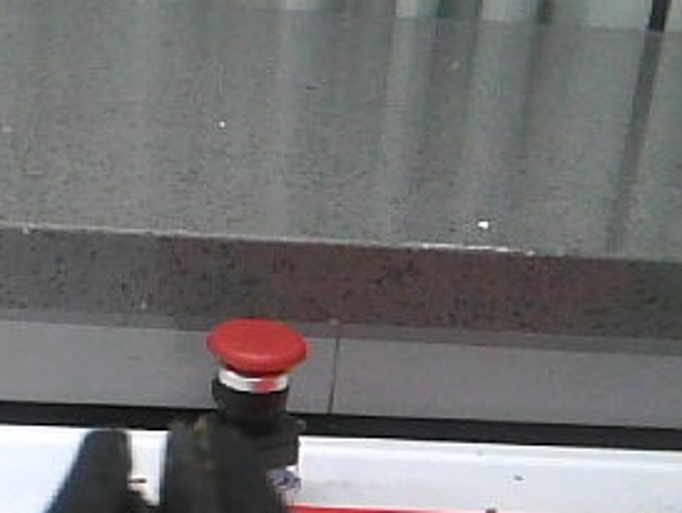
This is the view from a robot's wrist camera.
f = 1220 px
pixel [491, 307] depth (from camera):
21.9 inches
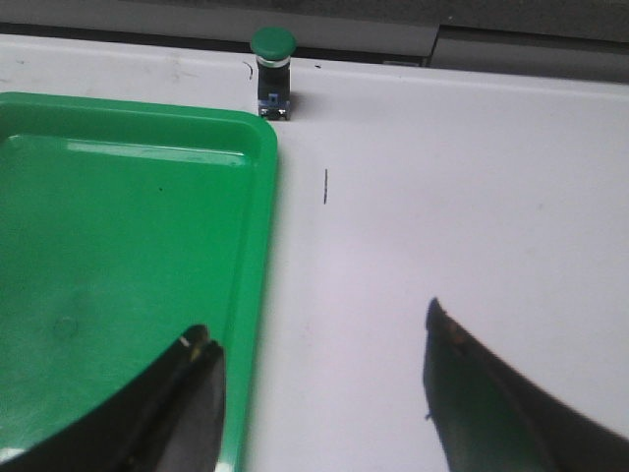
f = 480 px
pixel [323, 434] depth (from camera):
12.2 inches
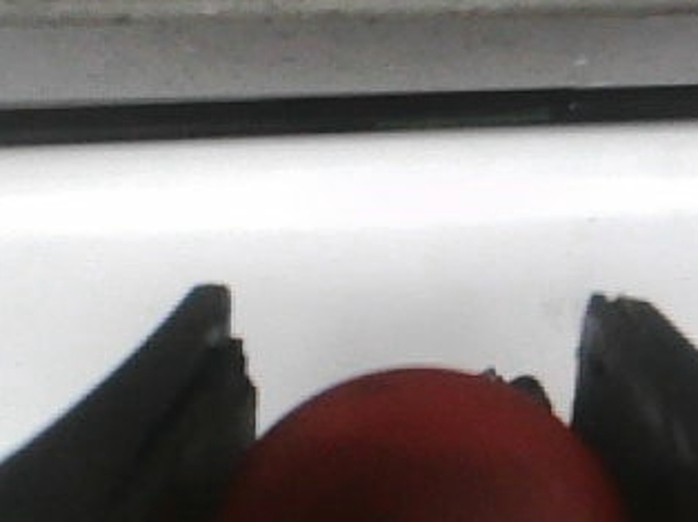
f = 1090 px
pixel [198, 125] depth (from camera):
10.4 inches
